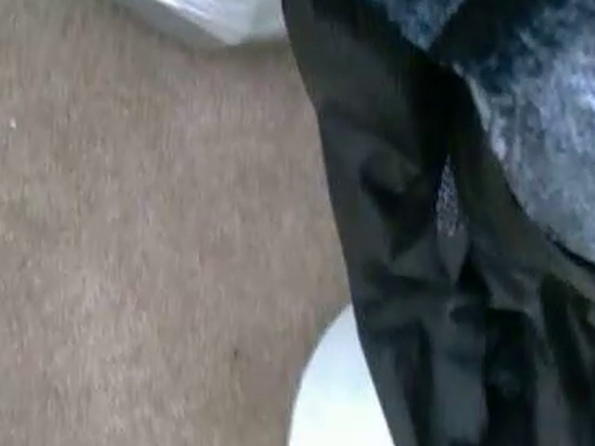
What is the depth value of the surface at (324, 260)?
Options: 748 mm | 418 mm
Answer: 418 mm
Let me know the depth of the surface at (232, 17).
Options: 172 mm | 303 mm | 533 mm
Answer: 303 mm
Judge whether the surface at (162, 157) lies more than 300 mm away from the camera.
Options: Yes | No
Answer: Yes
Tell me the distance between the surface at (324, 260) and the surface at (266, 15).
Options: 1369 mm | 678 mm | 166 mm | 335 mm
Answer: 166 mm
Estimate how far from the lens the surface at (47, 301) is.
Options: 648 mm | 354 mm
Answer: 354 mm
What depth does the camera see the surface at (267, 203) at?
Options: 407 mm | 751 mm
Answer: 407 mm
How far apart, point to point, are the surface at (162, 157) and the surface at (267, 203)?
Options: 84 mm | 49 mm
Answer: 84 mm
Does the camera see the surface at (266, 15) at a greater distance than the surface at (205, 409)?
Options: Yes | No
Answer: No
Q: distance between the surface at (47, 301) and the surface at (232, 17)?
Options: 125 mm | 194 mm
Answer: 194 mm
